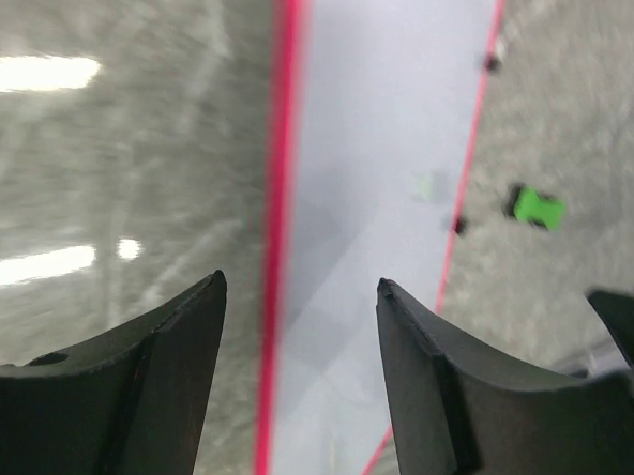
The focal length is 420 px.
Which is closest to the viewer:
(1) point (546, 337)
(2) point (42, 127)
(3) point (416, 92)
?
(2) point (42, 127)

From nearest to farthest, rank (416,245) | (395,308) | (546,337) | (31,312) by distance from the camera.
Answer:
(395,308), (31,312), (416,245), (546,337)

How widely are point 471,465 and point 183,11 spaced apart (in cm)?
30.5

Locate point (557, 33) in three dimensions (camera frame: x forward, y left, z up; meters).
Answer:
(0.416, -0.242, 0.205)

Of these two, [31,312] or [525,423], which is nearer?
[525,423]

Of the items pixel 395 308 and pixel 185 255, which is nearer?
pixel 395 308

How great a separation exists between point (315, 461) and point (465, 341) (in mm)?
442

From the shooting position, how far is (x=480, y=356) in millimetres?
80

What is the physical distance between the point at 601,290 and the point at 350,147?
248 mm

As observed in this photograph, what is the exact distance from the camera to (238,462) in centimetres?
42.1

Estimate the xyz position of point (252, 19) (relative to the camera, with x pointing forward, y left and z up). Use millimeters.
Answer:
(296, 46, 155)

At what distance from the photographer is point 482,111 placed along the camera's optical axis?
0.41 m

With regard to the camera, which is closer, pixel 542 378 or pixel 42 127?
pixel 542 378

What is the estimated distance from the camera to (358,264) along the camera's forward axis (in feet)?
1.32

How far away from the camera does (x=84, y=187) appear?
286 millimetres

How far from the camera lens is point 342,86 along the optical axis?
13.36 inches

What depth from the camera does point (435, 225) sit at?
42.7 cm

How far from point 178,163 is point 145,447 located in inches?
9.99

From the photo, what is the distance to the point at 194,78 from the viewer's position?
293mm

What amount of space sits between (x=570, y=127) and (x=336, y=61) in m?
0.30

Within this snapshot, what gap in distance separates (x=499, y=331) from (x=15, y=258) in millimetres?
511

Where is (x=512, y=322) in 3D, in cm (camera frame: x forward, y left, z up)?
(53.3, -25.0, -10.9)

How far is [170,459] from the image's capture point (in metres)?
0.10
